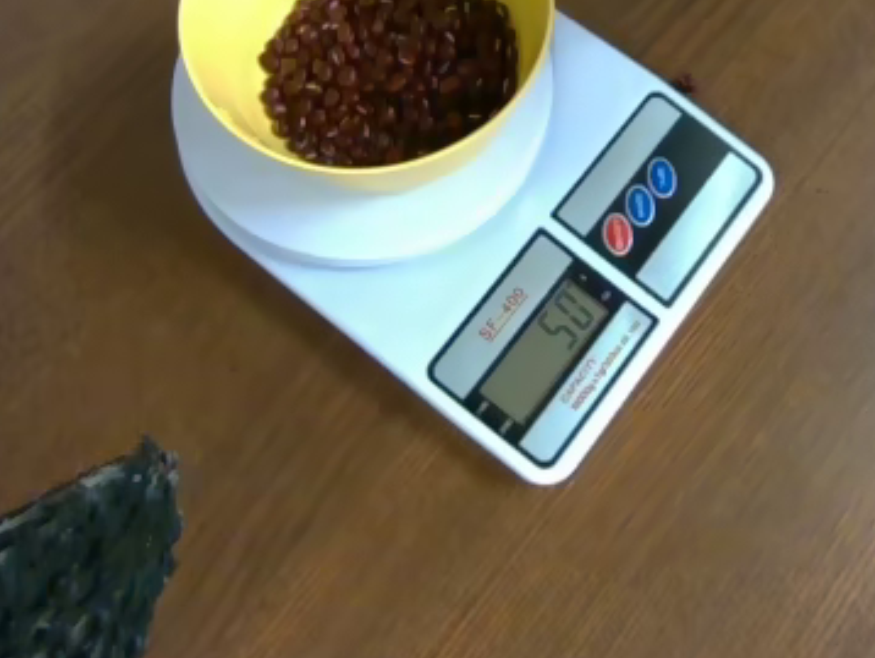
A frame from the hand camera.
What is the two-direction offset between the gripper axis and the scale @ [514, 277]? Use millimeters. Shift 15mm to the left and 72mm down.
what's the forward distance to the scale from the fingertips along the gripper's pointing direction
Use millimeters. 182mm along the approach axis.
